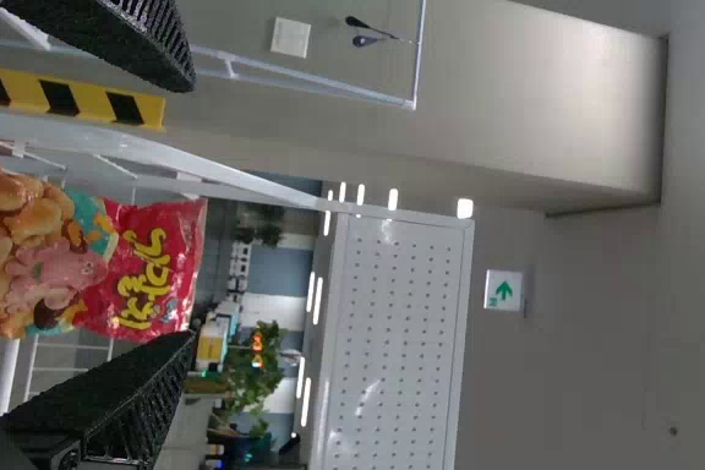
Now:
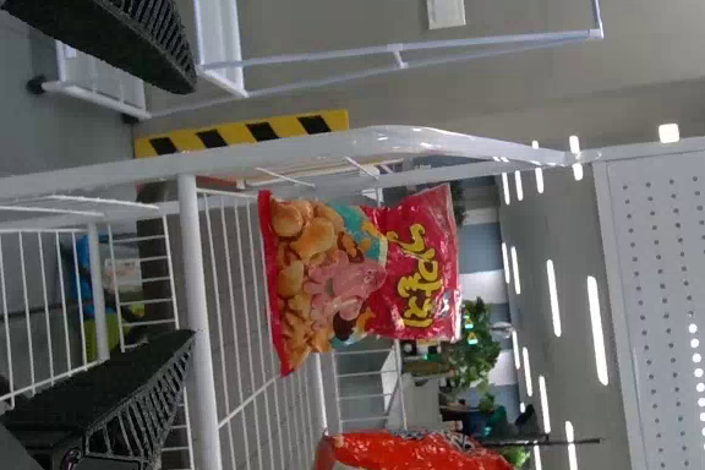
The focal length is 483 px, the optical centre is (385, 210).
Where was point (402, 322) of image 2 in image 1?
[116, 321]
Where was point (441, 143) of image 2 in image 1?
[174, 160]
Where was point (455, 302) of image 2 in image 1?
[183, 312]
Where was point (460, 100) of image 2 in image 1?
[283, 126]
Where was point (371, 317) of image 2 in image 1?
[82, 310]
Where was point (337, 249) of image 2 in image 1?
[59, 235]
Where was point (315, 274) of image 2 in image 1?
[24, 256]
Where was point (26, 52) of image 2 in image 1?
out of view
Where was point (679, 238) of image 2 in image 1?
[392, 291]
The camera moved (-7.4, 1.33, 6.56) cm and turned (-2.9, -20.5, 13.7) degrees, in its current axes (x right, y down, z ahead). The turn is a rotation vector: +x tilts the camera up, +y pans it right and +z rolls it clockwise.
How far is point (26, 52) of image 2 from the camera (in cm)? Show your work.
In image 1: out of view, so can't triangulate
Depth by eye ≈ 130.5 cm
